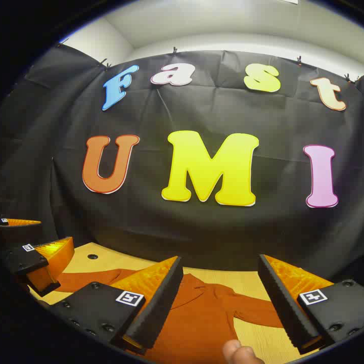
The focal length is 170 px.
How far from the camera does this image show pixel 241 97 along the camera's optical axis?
0.65 m

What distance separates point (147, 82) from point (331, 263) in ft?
4.85

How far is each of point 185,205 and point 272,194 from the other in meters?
0.35

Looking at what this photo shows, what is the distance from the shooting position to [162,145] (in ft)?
2.25

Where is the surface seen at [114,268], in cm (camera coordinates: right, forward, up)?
(-31.7, 56.6, -40.7)

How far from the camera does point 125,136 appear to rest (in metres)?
0.73

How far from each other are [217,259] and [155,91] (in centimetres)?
97.7

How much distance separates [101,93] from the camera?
2.739 ft

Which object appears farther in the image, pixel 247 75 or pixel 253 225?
pixel 247 75

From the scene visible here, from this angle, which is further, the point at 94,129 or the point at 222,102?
the point at 94,129

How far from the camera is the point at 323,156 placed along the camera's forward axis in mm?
517

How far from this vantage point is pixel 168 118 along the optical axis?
2.286ft

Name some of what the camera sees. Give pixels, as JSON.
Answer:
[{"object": "shirt", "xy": [200, 319]}]

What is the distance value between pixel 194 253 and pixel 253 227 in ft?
0.93

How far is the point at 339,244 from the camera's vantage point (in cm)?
43.9

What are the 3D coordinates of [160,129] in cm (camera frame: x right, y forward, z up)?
(-10.6, 69.6, 26.3)

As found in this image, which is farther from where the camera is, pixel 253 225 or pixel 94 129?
pixel 94 129

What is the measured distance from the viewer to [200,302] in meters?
0.36
